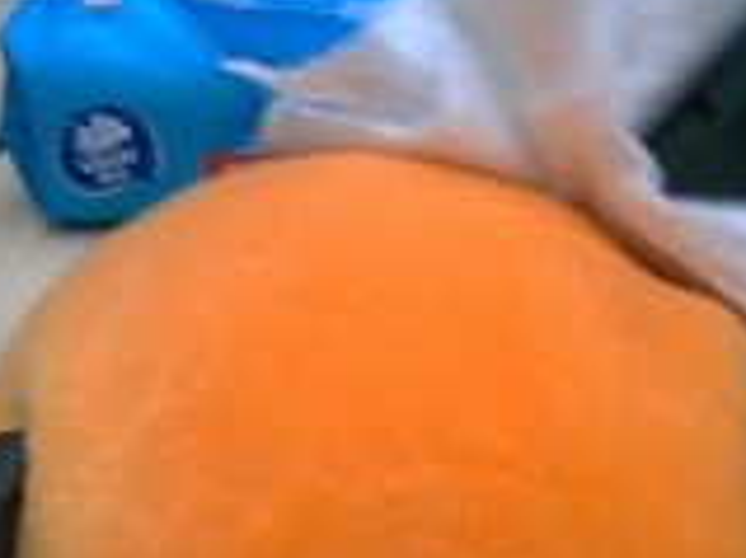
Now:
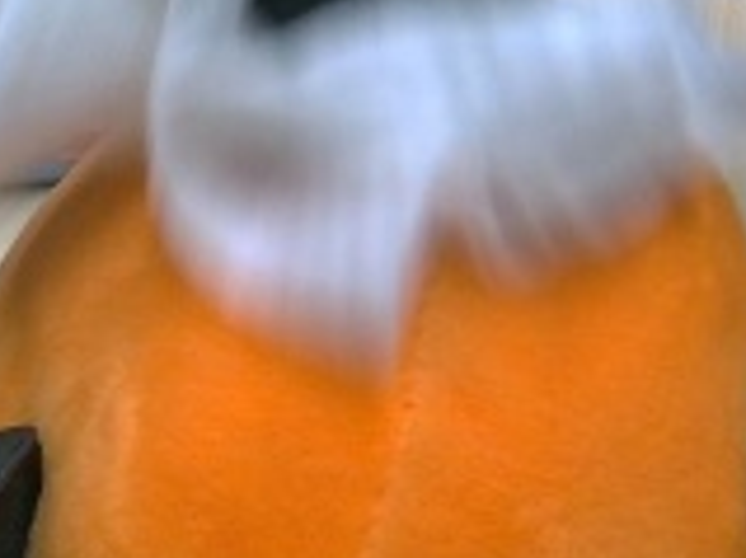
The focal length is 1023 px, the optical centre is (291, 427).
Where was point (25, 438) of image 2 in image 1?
on the gripper
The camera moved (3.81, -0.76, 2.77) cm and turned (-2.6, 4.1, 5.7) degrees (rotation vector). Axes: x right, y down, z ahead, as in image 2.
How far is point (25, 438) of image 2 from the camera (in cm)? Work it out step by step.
Match in image 1: it moves with the camera, so can't triangulate
Depth ≈ 8.4 cm
